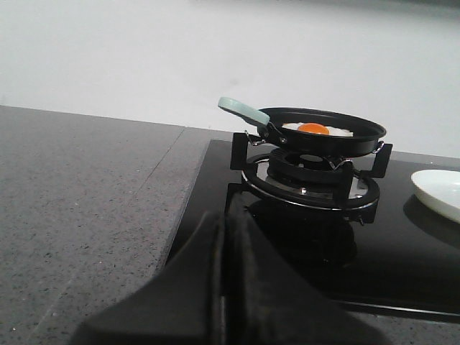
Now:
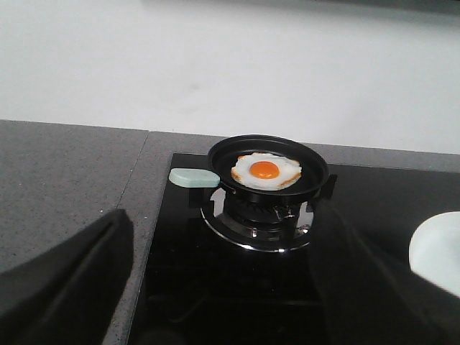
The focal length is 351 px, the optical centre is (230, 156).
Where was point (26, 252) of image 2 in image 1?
[59, 191]
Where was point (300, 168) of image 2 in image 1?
[351, 133]
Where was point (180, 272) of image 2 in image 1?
[223, 215]
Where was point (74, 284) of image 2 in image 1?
on the gripper
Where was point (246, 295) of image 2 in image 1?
[300, 237]
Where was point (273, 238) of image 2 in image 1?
[325, 197]
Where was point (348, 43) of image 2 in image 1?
[391, 39]
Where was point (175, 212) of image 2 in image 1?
[215, 176]
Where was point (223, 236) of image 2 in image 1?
[269, 194]
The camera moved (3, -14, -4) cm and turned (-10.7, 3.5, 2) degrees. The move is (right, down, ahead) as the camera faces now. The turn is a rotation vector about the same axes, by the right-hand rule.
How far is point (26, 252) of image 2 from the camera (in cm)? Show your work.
Match in image 1: (59, 191)
Lens distortion: small
With the camera's turn undone = (59, 191) rotated by (10.7, -3.5, -2) degrees = (32, 132)
Shift in y = 132 − 252 = -120 px
Pixels from centre = 132 − 156 = -24 px
Depth = (focal length × move down − pixels from centre × move ahead) ÷ shift = (351 × (-14) − (-24) × (-4)) ÷ (-120) = (-4914 − 96) ÷ (-120) = -5010 ÷ (-120) = 41.8 cm
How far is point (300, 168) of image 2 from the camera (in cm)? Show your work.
Match in image 1: (351, 133)
Lens distortion: small
With the camera's turn undone = (351, 133) rotated by (10.7, -3.5, -2) degrees = (329, 63)
Shift in y = 63 − 168 = -105 px
Pixels from centre = 63 − 156 = -93 px
Depth = (focal length × move down − pixels from centre × move ahead) ÷ shift = (351 × (-14) − (-93) × (-4)) ÷ (-105) = (-4914 − 372) ÷ (-105) = -5286 ÷ (-105) = 50.3 cm
